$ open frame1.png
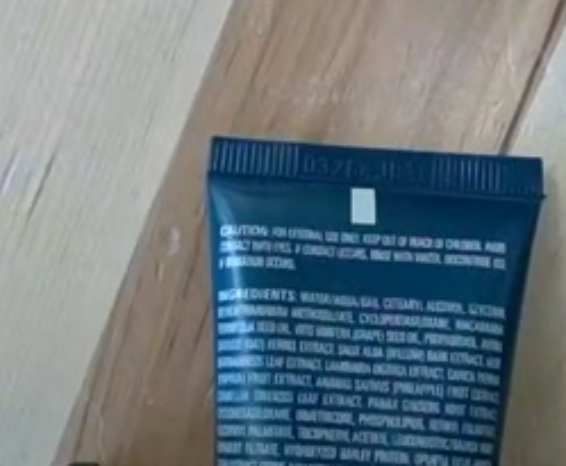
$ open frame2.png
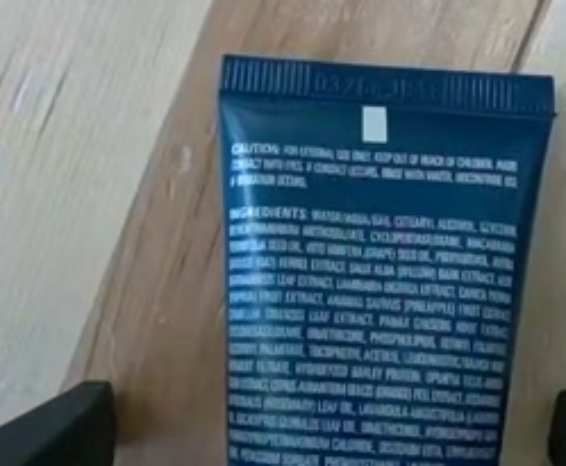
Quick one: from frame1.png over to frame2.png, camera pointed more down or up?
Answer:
down
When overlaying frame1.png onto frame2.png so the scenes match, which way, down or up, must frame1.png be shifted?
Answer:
up
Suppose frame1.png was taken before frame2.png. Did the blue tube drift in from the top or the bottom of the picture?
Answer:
the bottom
